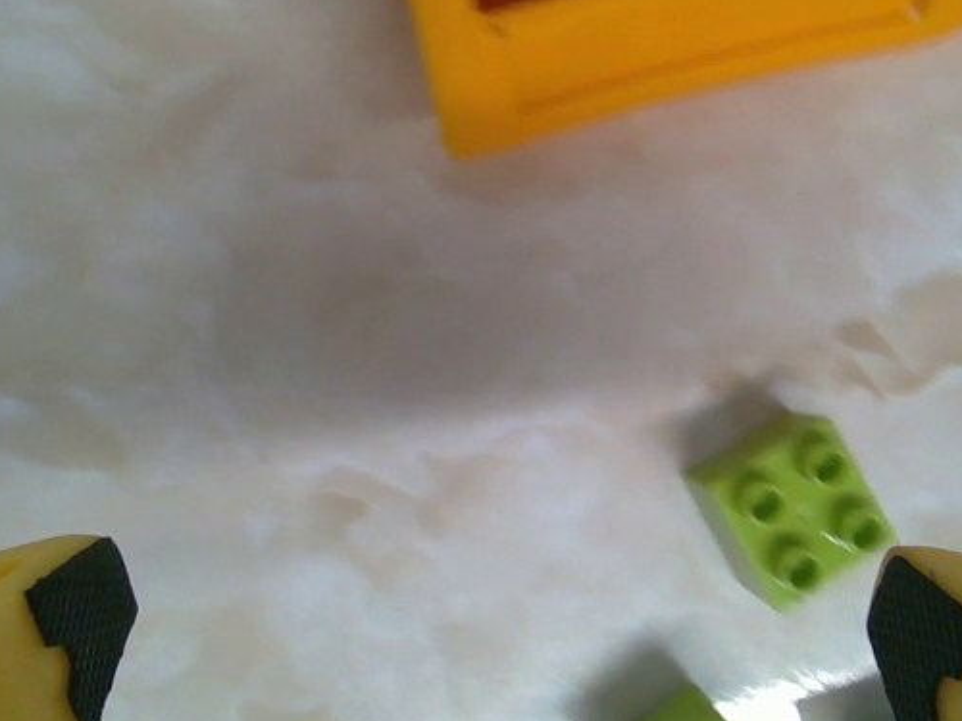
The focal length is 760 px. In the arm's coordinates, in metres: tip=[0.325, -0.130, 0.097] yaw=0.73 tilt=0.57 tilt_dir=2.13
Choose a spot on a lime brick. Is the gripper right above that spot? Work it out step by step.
Lime brick: at (791, 506)
Spot straight below the gripper: (457, 490)
Offset right in the picture ≈ 0.070 m
Offset up in the picture ≈ -0.001 m
Picture right, in the arm's axes = (cos(yaw), sin(yaw)) = (cos(0.73), sin(0.73)) = (0.745, 0.667)
Picture up, in the arm's axes = (-sin(yaw), cos(yaw)) = (-0.667, 0.745)
Move = offset right · picture right + offset up · picture up = 0.070 · (0.745, 0.667) + (-0.001) · (-0.667, 0.745) = (0.053, 0.046) m
Goal = tip + move = (0.325, -0.130) + (0.053, 0.046) = (0.378, -0.084) m
Length of the move = √(0.053² + 0.046²) = 0.070 m
Lined up (within 0.02 m)? 0.070 ≥ 0.02, so no
